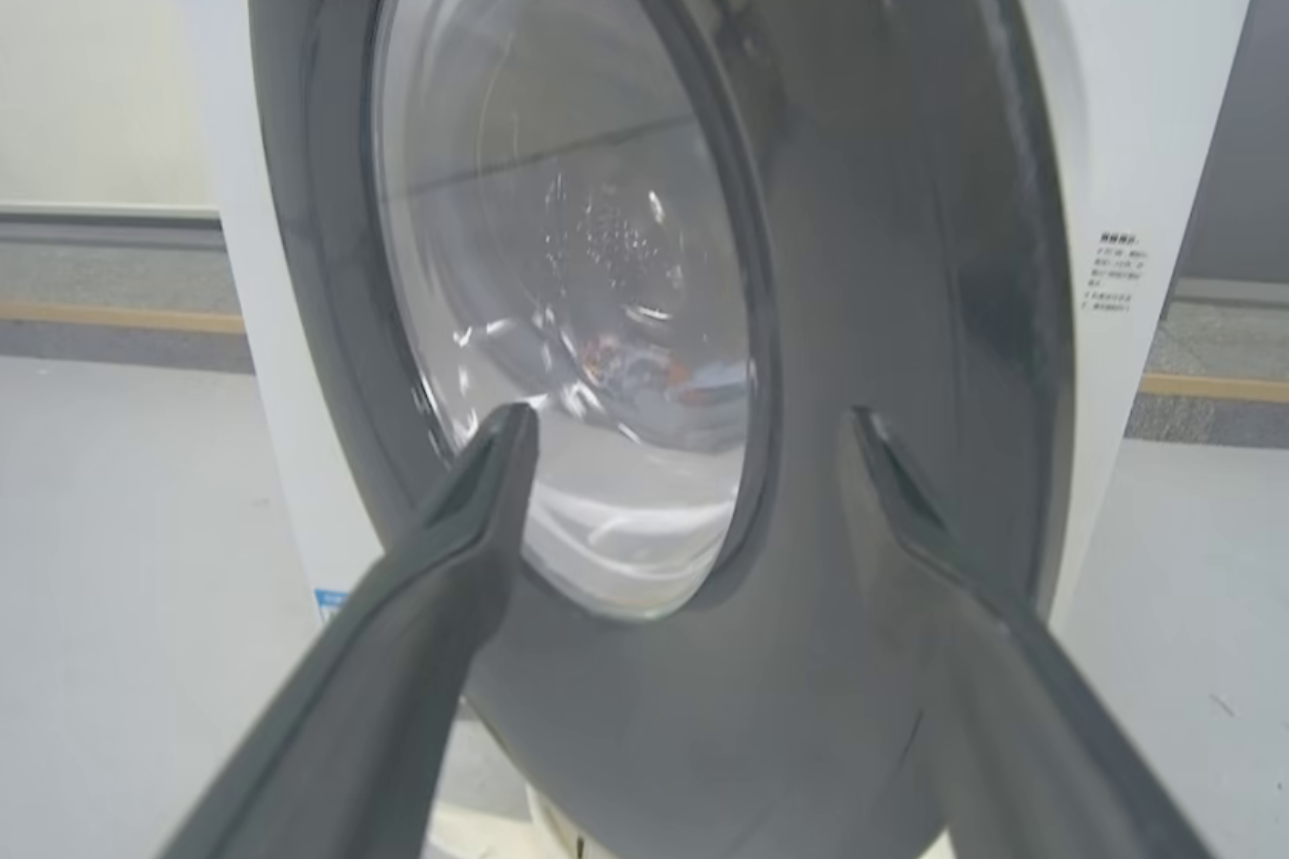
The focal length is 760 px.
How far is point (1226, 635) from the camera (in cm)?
82.9
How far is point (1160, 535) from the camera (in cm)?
98.8
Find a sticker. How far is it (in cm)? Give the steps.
Pixel: (1116, 275)
Edge pixels: (1106, 310), (1128, 232)
Span in the image = √((1128 − 1106)² + (310 − 232)²) = 81 px
True span ≈ 4.7 cm
Depth = focal length × true span / span in the image = 760 × 4.7 / 81 = 44.1 cm
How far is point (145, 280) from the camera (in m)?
1.402
